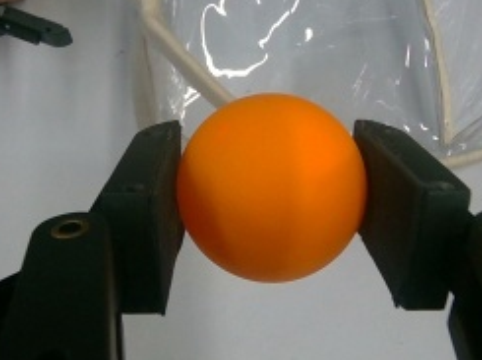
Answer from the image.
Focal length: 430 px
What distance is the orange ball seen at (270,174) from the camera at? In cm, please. 8.8 centimetres.
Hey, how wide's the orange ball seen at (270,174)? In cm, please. 4.2 centimetres.
